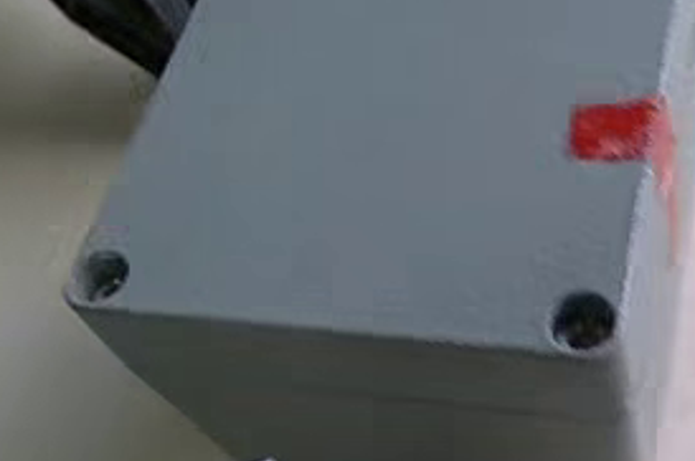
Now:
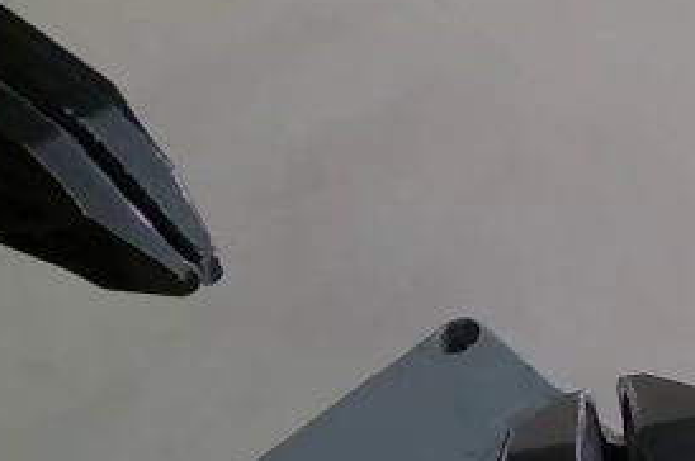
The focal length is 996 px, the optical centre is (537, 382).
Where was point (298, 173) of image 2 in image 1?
out of view
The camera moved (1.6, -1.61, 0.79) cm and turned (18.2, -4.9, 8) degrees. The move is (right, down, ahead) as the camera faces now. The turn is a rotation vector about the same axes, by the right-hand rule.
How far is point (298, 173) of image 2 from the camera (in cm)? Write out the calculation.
Match in image 1: out of view, so can't triangulate
Depth by eye ≈ 30.7 cm
